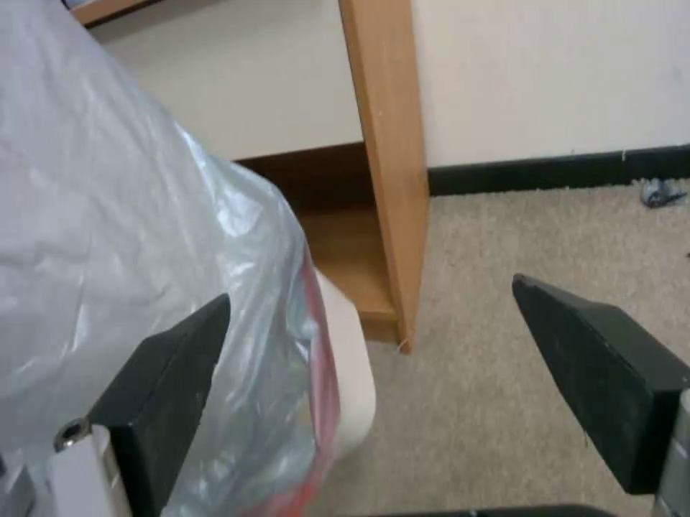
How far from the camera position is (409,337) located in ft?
1.83

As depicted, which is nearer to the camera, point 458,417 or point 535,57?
point 458,417

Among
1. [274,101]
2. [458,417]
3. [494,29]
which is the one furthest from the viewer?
[494,29]

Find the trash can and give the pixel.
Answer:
(351, 358)

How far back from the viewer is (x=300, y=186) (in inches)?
30.19

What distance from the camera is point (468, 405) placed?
19.52 inches

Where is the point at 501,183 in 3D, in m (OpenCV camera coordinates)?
(0.338, -0.122, 0.763)

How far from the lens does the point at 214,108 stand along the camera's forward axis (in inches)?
16.26

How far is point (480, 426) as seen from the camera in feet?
1.56

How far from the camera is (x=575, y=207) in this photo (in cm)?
67.3

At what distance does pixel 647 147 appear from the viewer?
664 millimetres

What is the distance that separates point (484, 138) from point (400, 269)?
0.37m

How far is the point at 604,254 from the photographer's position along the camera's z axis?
0.60 m

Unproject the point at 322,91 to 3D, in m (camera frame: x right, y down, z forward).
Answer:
(-0.026, -0.133, 0.372)

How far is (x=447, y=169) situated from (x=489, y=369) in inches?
14.68

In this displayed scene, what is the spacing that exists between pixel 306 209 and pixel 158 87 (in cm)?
33.8

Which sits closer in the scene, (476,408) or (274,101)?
(274,101)

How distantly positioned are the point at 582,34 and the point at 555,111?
108 mm
